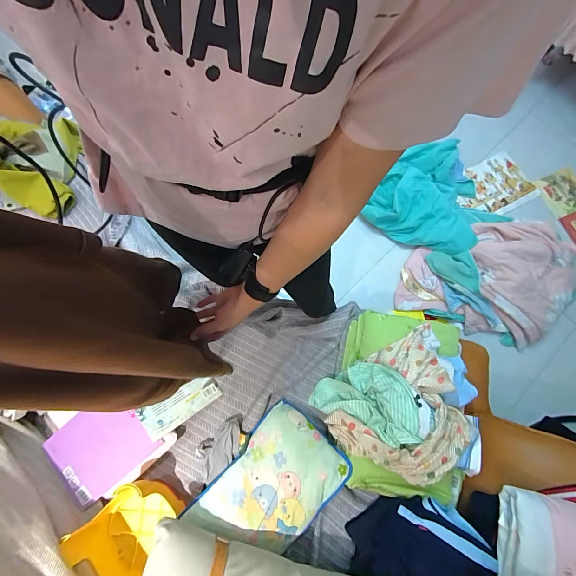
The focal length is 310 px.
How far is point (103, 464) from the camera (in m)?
0.823
